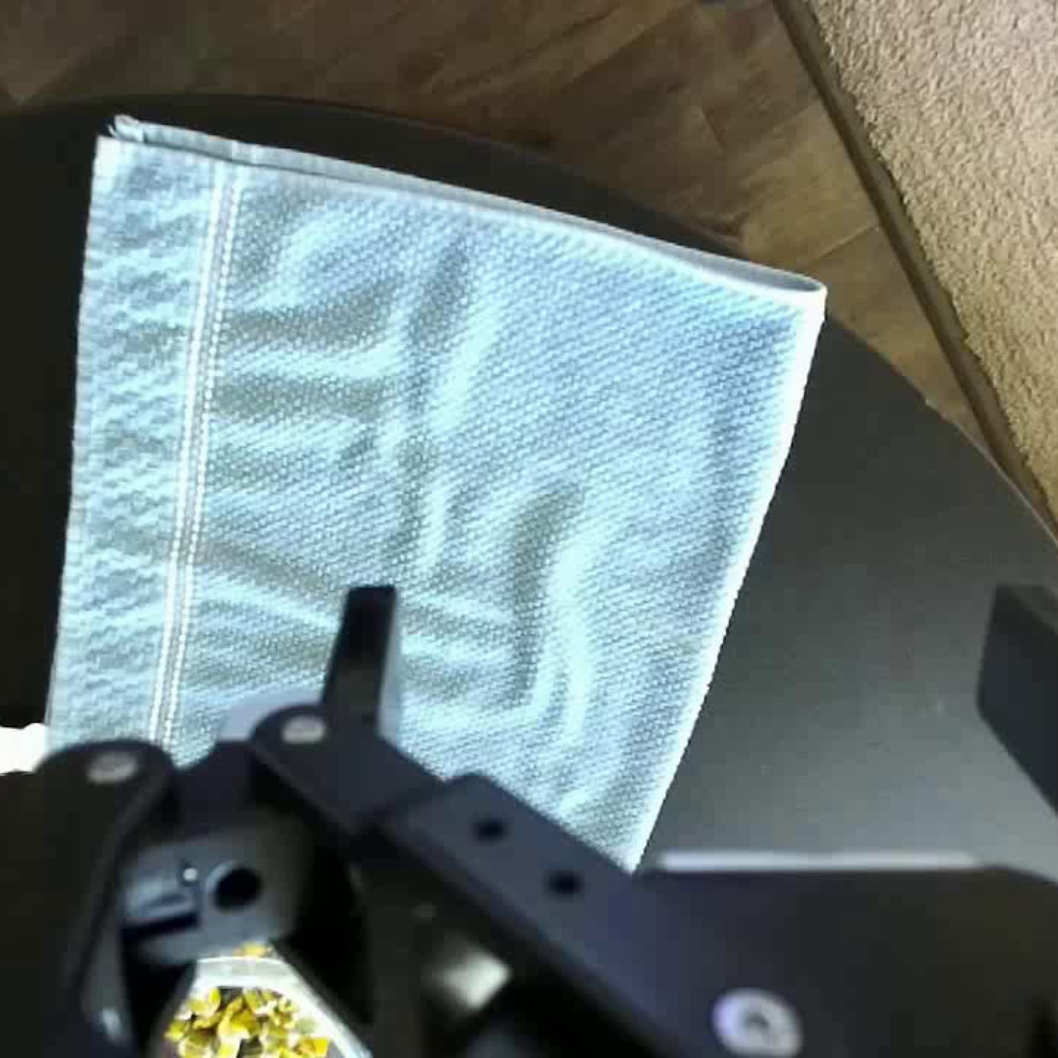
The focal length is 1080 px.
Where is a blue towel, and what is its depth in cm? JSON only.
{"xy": [491, 397], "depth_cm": 50.6}
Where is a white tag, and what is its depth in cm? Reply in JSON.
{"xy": [13, 744], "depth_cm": 61.1}
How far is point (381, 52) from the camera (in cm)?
110.5
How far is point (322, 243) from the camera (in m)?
0.492
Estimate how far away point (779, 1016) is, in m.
0.070
